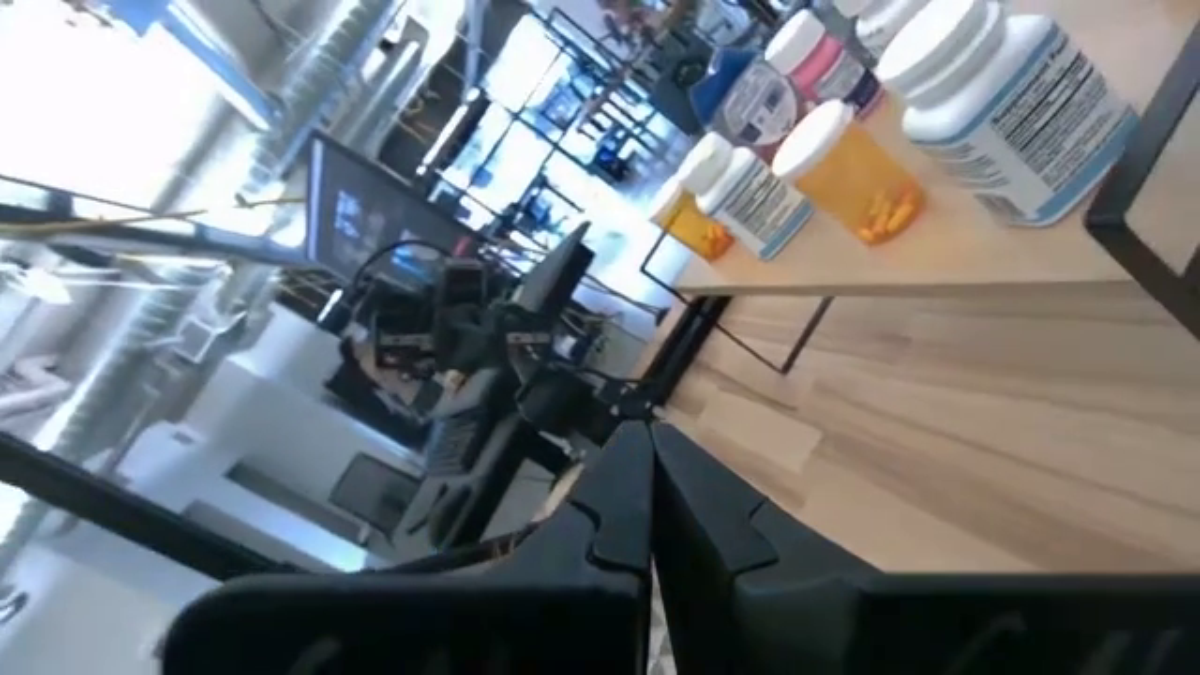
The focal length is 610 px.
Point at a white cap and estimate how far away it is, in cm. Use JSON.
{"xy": [814, 137], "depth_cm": 29.1}
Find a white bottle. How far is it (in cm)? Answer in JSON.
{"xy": [747, 199], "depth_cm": 39.6}
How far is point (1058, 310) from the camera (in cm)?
38.1
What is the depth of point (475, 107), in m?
4.52
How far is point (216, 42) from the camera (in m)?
3.32
